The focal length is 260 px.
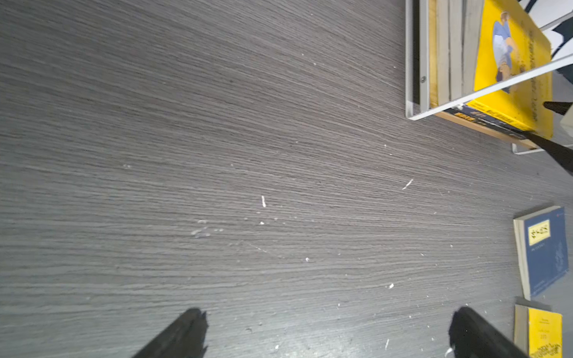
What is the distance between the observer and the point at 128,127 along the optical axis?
208 millimetres

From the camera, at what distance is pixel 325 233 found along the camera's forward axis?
0.26 meters

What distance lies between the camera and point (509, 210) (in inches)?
15.57

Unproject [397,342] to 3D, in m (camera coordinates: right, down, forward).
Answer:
(0.130, 0.176, 0.281)

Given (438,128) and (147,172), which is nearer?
(147,172)

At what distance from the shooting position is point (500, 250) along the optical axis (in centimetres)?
37.5

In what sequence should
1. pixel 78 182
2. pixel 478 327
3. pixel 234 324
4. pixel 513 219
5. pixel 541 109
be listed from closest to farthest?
pixel 478 327 < pixel 78 182 < pixel 234 324 < pixel 541 109 < pixel 513 219

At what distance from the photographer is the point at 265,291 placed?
0.760 ft

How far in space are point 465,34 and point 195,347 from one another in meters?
0.36

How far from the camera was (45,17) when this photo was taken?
197mm

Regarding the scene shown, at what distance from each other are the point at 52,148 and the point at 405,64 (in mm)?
357

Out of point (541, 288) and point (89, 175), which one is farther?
point (541, 288)

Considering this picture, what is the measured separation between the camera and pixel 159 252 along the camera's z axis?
0.678ft

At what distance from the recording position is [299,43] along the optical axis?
267 millimetres

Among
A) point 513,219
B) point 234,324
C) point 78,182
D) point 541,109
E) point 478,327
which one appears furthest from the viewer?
point 513,219

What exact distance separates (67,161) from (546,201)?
0.73 metres

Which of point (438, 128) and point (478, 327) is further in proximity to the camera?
point (438, 128)

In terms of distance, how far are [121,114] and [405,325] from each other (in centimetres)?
33.9

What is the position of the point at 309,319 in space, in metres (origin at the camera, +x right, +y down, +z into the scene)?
(0.024, 0.125, 0.245)

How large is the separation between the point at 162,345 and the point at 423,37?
36.3 centimetres

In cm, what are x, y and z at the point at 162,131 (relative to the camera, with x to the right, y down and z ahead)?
(-9.2, -3.4, 21.5)

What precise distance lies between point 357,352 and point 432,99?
278 mm

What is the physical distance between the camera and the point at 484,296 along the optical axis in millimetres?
349
